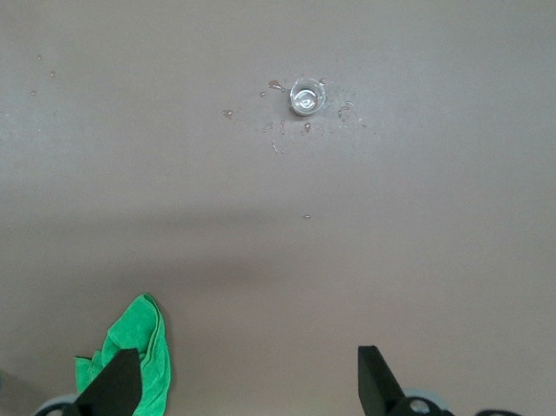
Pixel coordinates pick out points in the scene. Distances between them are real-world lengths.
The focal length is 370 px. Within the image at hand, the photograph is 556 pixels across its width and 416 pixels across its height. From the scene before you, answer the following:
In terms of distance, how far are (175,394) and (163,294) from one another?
0.198m

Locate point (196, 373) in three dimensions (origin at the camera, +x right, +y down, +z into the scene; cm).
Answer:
(-14.9, 30.4, 66.8)

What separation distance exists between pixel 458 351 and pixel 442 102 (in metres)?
0.435

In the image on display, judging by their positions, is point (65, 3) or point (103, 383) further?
point (65, 3)

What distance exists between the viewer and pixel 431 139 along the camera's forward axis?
0.605 metres

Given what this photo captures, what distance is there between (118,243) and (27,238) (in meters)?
0.161

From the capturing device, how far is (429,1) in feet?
1.889

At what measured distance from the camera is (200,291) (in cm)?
64.5

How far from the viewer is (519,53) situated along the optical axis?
585 mm

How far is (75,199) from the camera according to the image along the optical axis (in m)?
0.625

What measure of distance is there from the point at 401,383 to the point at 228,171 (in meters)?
0.495

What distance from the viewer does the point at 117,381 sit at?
12.5cm

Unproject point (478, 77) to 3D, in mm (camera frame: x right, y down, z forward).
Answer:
(317, -207, 591)

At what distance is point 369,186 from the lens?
2.022 feet

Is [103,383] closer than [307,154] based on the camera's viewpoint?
Yes

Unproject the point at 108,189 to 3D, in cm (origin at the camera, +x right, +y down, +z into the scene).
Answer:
(-28.6, -3.1, 62.2)

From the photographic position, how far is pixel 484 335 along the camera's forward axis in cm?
65.2

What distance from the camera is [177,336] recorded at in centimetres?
65.8

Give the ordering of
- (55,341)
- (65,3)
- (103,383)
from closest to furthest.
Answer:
1. (103,383)
2. (65,3)
3. (55,341)

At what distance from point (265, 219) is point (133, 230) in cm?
22.8

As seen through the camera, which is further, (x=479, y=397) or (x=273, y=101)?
(x=479, y=397)

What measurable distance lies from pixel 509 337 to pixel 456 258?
0.179m

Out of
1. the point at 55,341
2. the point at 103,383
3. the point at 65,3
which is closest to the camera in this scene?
the point at 103,383
